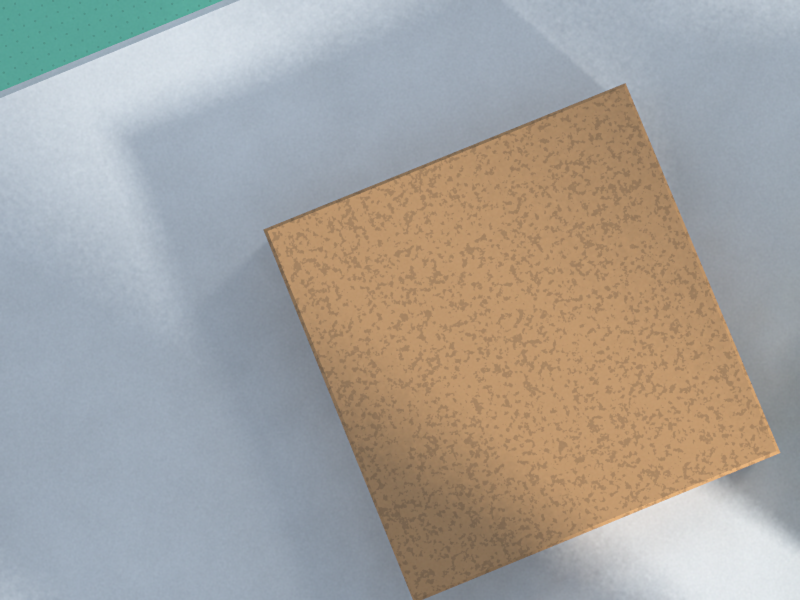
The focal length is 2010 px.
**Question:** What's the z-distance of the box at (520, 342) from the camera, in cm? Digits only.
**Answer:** 45.3

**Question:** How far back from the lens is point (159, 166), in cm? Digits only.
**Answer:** 47.7

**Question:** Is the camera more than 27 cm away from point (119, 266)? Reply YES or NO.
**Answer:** YES

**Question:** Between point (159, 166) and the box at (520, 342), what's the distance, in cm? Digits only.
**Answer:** 9.7

